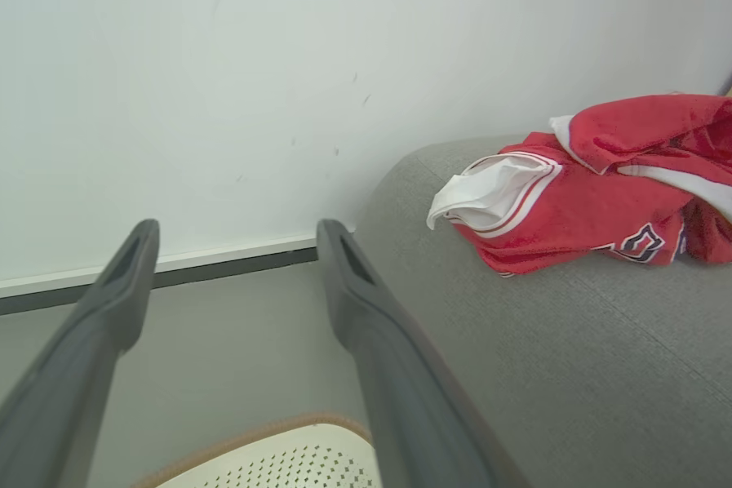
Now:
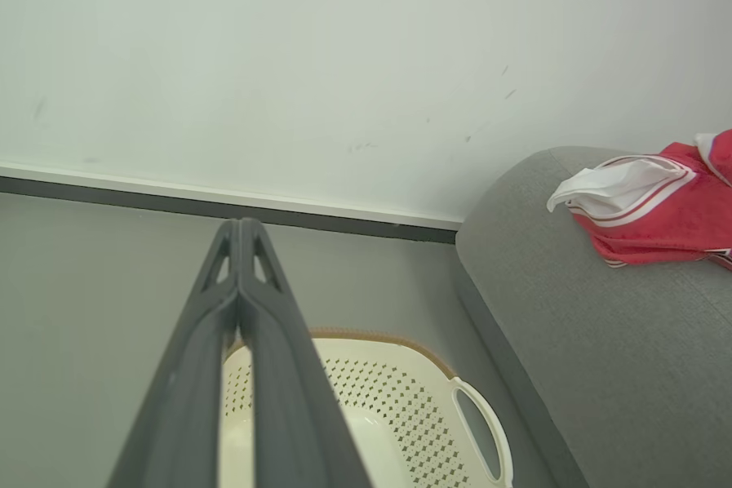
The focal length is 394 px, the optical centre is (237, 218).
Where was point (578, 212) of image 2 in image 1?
[459, 222]
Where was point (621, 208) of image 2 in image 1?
[500, 216]
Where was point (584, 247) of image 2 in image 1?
[472, 258]
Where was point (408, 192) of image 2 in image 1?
[289, 217]
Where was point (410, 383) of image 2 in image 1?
[337, 457]
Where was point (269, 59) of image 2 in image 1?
[93, 115]
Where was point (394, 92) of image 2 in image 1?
[246, 122]
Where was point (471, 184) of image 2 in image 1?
[348, 195]
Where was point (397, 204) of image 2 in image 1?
[282, 232]
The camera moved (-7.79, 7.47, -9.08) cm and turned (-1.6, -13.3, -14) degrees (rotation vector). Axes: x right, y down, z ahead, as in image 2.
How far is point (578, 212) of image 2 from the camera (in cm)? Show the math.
Same point in image 1: (459, 222)
Lens distortion: too large to triangulate
Depth by eye ≈ 47.3 cm
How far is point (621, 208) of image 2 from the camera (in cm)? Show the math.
Same point in image 1: (500, 216)
Lens distortion: too large to triangulate
Depth by eye ≈ 41.7 cm
